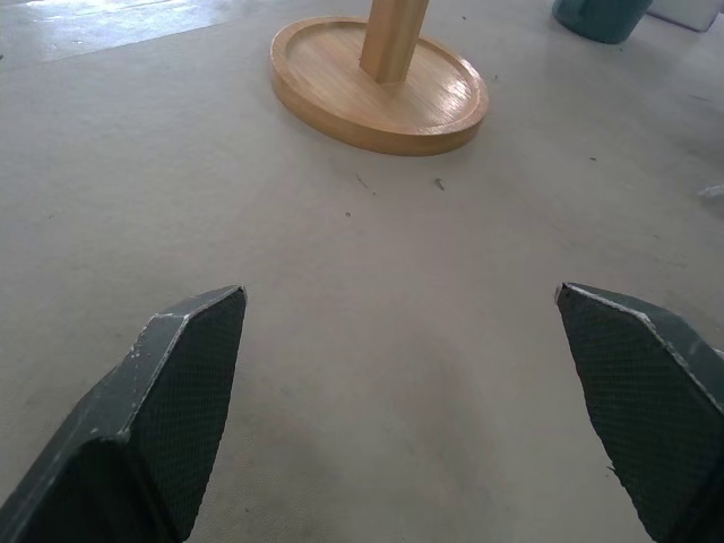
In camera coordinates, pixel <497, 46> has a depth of 0.340 metres.
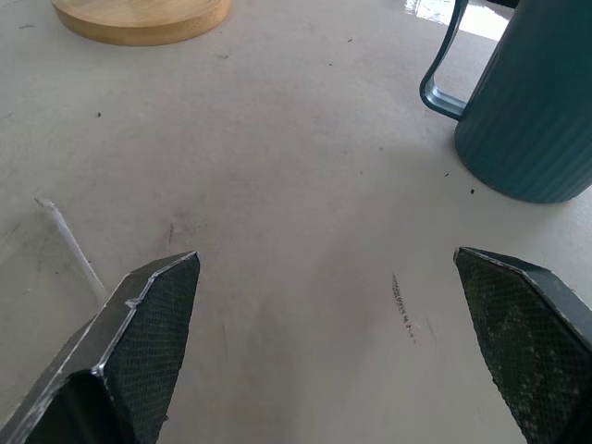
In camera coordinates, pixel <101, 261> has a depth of 0.139 metres.
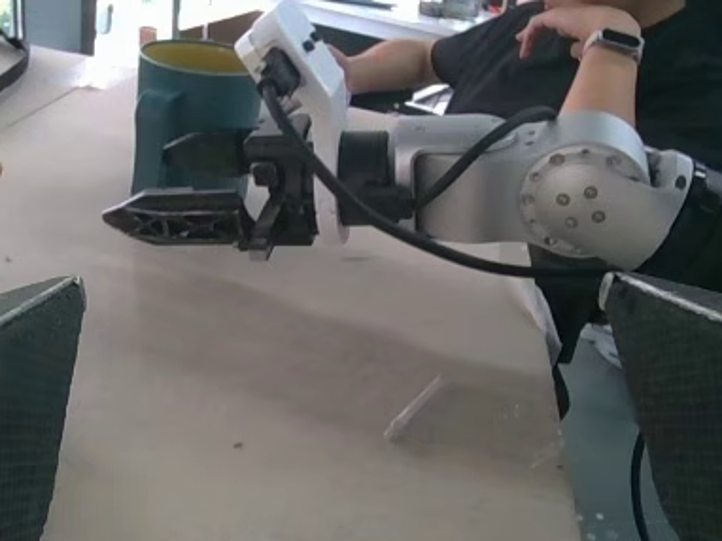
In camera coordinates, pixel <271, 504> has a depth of 0.267 metres.
